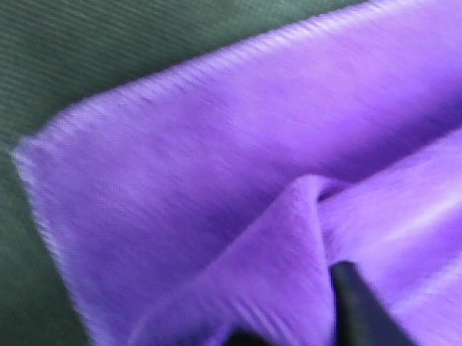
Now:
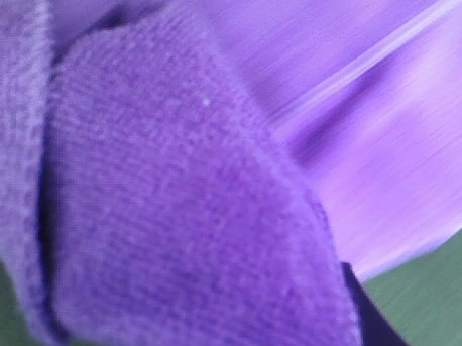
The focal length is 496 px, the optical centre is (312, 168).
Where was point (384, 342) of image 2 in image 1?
on the gripper
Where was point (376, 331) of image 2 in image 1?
on the gripper
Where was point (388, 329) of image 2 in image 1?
on the gripper
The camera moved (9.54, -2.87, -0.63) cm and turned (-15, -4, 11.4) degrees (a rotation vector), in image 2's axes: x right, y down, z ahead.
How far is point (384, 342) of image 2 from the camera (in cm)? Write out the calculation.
In image 1: it moves with the camera, so can't triangulate
Depth ≈ 8.2 cm
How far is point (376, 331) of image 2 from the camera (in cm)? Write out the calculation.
In image 1: it moves with the camera, so can't triangulate
Depth ≈ 8.6 cm
